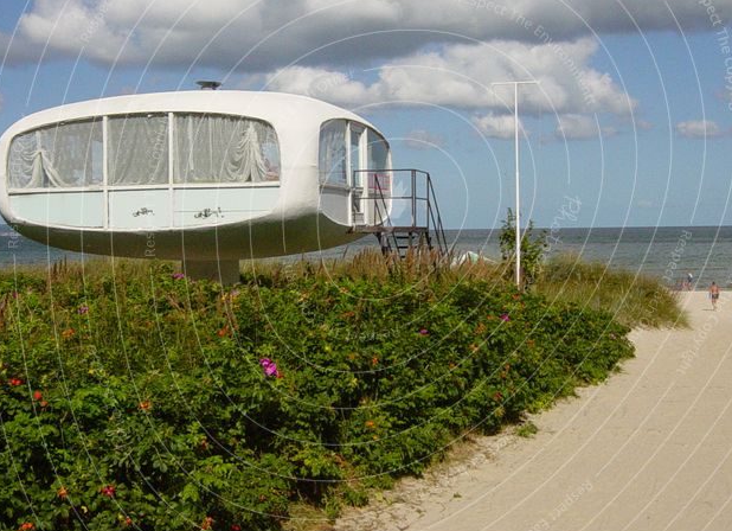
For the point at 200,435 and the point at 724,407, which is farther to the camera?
the point at 724,407

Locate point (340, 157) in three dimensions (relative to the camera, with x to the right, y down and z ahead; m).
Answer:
(-0.42, -1.79, 15.91)

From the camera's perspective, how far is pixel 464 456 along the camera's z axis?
357 inches

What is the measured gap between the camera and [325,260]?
18.3 m

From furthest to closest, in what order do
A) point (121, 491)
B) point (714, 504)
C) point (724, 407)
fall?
point (724, 407), point (714, 504), point (121, 491)

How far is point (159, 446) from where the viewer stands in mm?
6023

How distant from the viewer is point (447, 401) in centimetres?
938

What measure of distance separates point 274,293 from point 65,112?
22.9ft

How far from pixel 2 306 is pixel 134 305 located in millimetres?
1282

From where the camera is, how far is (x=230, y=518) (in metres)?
6.43

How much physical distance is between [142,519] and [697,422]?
645cm

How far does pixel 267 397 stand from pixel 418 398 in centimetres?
192

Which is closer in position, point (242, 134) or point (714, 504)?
point (714, 504)

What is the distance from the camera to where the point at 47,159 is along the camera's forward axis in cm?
1576

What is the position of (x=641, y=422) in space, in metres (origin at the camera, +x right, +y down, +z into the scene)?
(2.94, 1.68, 10.27)

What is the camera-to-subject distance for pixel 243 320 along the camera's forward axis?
855 cm

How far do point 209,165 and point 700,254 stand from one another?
159ft

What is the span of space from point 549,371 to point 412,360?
302 centimetres

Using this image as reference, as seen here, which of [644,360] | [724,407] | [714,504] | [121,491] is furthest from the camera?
[644,360]

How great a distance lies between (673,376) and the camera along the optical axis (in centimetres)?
1312

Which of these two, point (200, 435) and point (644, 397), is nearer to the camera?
point (200, 435)

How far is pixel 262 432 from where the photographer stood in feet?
24.2

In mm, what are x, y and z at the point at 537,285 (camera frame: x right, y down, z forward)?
(3234, 369, 18179)
